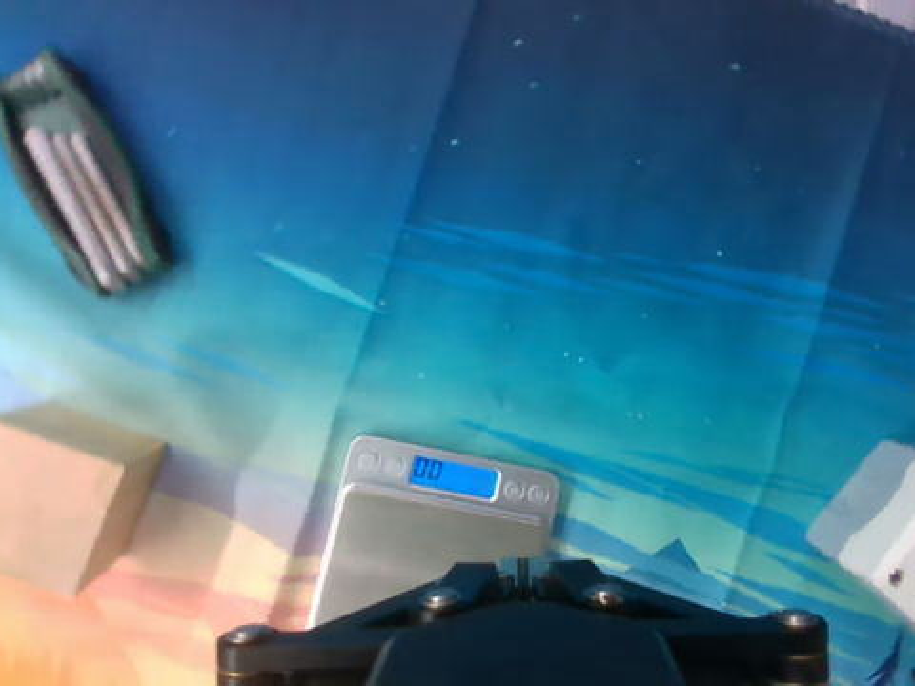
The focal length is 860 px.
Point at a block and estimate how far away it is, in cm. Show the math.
Position in the image: (58, 479)
Opposite edges: (20, 580), (80, 413)
Apparent span = sqrt((80 - 20)**2 + (580 - 413)**2) = 177 px
True span ~ 7.6 cm
Depth = focal length * true span / apparent span = 860 * 7.6 / 177 = 36.9 cm
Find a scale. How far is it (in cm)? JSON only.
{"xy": [439, 507], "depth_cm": 41.8}
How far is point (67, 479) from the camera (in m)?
0.351
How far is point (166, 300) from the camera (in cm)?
40.7
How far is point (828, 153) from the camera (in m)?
0.448
